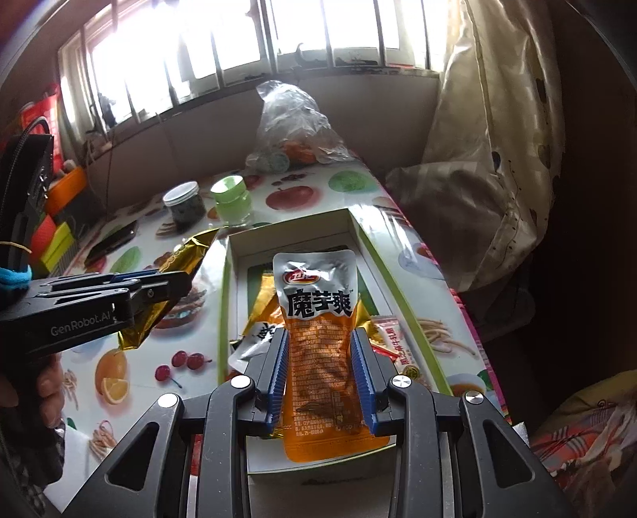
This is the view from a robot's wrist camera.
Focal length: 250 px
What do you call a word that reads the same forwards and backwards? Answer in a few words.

A palindrome

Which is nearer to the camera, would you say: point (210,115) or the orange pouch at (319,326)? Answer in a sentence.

The orange pouch at (319,326) is nearer the lens.

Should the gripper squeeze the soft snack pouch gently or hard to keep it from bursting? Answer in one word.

Gently

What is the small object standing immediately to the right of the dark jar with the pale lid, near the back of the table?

It is a small green container with a green lid.

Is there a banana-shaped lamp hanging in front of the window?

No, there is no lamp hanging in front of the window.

